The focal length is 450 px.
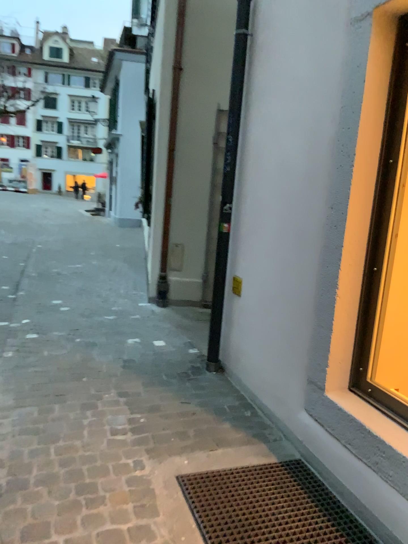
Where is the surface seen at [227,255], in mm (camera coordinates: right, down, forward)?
(171, -78, 3172)

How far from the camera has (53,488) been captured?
6.21ft

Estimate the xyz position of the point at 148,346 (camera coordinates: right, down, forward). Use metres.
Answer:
(-0.45, 0.66, 3.69)

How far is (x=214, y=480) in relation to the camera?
6.64 ft

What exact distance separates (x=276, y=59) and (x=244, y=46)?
0.39 meters

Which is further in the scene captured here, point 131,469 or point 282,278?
point 282,278

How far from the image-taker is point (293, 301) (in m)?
2.43

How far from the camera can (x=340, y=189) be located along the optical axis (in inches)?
80.7

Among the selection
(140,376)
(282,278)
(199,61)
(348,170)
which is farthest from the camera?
(199,61)

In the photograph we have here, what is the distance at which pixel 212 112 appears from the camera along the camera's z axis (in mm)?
4754

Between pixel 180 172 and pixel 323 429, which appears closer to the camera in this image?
pixel 323 429

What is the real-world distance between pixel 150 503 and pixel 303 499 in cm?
66

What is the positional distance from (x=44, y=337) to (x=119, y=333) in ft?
2.01

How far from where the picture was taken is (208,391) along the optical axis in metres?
2.96

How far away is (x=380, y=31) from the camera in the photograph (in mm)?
1935

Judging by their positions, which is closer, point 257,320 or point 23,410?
point 23,410

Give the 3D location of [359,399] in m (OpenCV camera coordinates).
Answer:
(0.71, 0.61, 2.05)

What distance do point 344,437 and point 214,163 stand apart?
11.3 feet

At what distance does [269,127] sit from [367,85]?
2.71 feet

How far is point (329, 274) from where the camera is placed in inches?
83.5

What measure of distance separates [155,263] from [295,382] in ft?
9.26

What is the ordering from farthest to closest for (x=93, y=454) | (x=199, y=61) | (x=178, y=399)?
(x=199, y=61) > (x=178, y=399) > (x=93, y=454)

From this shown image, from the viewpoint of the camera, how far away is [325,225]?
7.12 feet
